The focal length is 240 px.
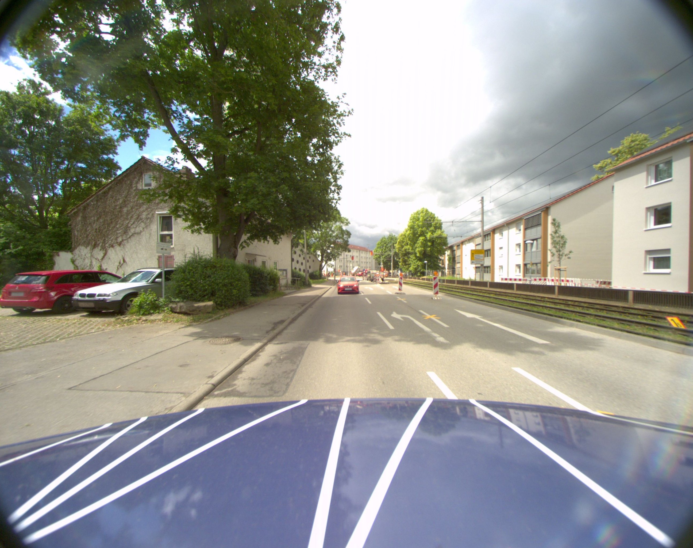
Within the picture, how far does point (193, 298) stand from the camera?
28.4 feet

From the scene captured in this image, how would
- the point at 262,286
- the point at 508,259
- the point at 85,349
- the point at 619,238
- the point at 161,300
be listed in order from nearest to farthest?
the point at 85,349
the point at 161,300
the point at 262,286
the point at 619,238
the point at 508,259

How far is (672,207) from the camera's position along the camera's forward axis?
13.7 metres

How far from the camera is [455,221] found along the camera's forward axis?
28.1m

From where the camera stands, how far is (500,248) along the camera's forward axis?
3520 centimetres

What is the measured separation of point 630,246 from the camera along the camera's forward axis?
1581 cm

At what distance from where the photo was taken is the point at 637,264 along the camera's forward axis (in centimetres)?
1544

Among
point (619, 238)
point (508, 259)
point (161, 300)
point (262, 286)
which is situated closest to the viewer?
point (161, 300)

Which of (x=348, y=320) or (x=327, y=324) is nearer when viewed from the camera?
(x=327, y=324)

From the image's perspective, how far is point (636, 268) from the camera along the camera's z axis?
1547 cm

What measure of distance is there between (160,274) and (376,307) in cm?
938

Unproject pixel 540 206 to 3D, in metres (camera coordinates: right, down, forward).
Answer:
(24.19, -8.83, 30.60)

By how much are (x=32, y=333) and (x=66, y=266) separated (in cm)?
1458

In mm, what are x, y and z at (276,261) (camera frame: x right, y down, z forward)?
(-6948, -1456, 23589)

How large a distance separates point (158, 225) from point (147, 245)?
1.51m

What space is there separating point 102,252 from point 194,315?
1371cm

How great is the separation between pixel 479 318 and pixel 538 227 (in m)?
23.7

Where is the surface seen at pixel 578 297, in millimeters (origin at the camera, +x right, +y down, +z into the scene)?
(12619, 1137, 13290)

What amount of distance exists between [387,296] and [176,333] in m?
13.8

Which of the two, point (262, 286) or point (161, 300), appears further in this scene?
point (262, 286)

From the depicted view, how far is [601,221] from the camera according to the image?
76.2 ft

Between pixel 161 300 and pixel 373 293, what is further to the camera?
pixel 373 293

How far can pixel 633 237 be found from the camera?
15612 mm
